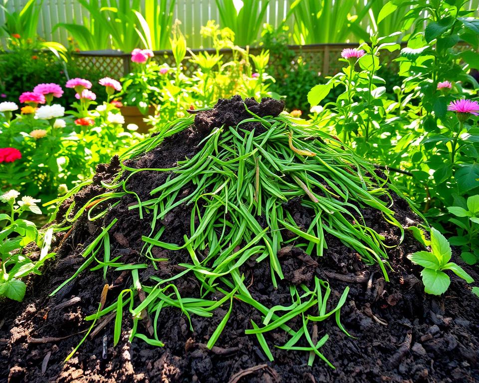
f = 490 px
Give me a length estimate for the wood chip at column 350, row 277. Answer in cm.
6.0 cm
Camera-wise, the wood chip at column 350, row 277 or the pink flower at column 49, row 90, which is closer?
the wood chip
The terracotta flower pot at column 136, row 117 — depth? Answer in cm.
221.8 cm
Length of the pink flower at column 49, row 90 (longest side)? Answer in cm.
8.2 cm
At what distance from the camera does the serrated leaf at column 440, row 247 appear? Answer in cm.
66.6 cm
